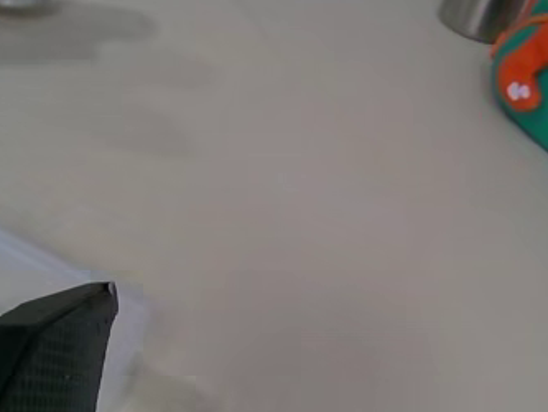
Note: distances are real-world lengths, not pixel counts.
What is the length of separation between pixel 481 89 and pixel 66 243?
1.211ft

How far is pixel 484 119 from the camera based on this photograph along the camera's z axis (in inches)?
19.52

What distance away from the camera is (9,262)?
0.287m

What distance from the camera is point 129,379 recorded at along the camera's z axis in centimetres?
25.8

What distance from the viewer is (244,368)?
273 millimetres

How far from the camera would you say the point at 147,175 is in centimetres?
35.6

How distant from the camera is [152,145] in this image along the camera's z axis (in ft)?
1.244

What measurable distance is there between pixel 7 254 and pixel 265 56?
26.6 centimetres

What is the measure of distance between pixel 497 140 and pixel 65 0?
334mm

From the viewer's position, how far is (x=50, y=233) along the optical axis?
30.8cm

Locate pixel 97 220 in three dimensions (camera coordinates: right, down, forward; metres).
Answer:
(-0.086, 0.007, 0.321)

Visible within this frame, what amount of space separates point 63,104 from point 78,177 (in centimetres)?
6.8

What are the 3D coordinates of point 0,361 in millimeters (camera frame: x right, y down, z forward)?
(-30, 17, 71)

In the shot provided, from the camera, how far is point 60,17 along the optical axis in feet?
1.537

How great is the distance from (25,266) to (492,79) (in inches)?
14.80

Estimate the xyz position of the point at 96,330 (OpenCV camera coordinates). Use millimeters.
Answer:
(-26, 18, 94)

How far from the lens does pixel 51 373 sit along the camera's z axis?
0.254 feet

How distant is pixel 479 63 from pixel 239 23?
21.6 cm

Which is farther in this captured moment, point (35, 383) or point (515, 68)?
point (515, 68)
